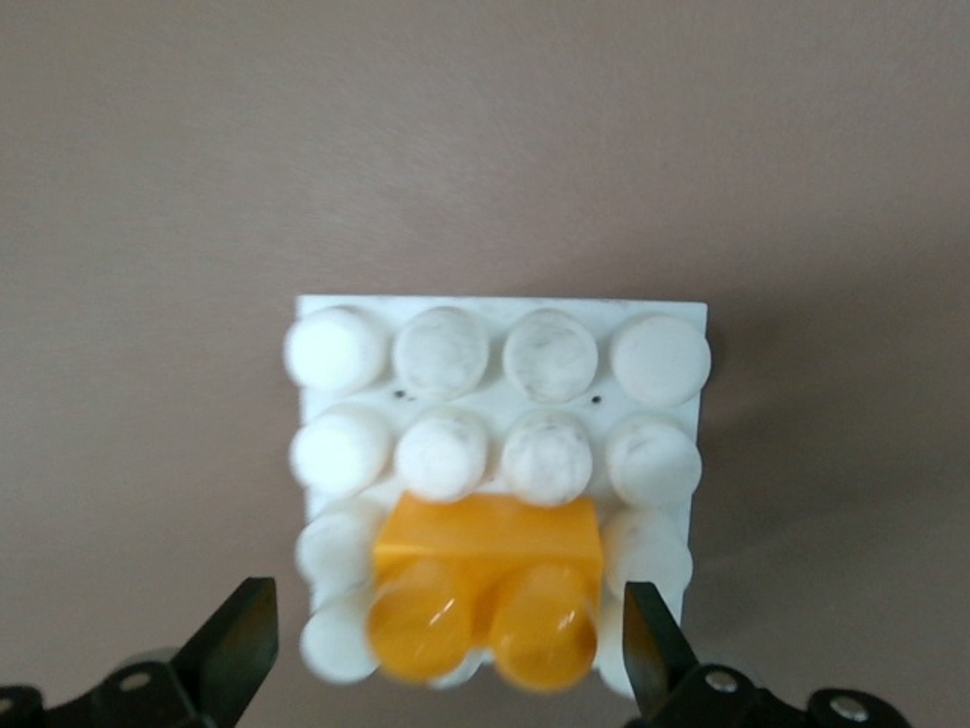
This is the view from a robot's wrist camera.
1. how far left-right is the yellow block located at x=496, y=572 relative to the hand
right by 1.2 centimeters
